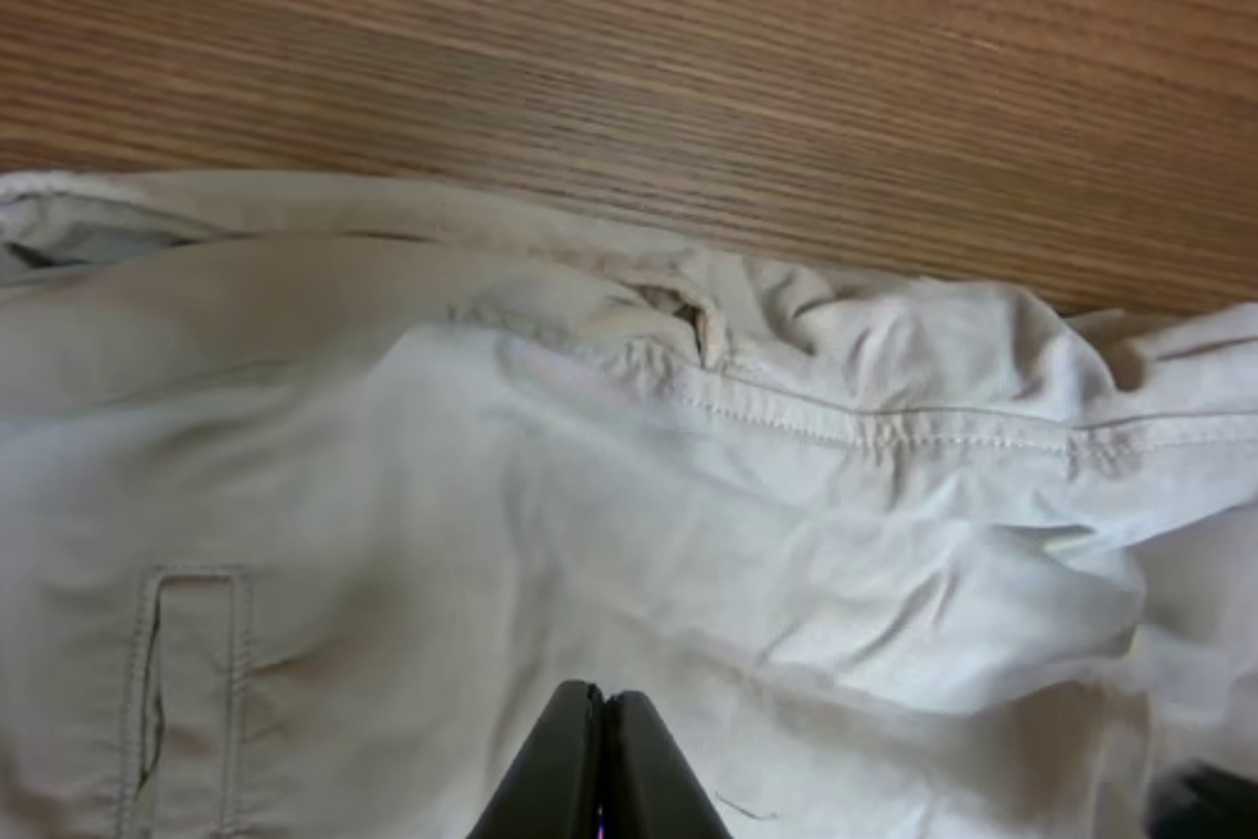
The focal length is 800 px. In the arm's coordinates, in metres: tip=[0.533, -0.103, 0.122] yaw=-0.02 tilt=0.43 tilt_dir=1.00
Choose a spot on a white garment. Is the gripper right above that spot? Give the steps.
White garment: at (376, 462)
Spot straight below the gripper: (504, 543)
Error right in the image ≈ -0.028 m
Error up in the image ≈ 0.020 m
Image right, in the arm's axes = (cos(yaw), sin(yaw)) = (cos(-0.02), sin(-0.02)) = (1.000, -0.020)
Image up, in the arm's axes = (-sin(yaw), cos(yaw)) = (0.020, 1.000)
Move = error right × image right + error up × image up = -0.028 × (1.000, -0.020) + 0.020 × (0.020, 1.000) = (-0.028, 0.021) m
Goal = tip + move = (0.533, -0.103) + (-0.028, 0.021) = (0.505, -0.082) m
Length of the move = √((-0.028)² + 0.021²) = 0.035 m
Lined up (within 0.02 m)? 0.035 ≥ 0.02, so no
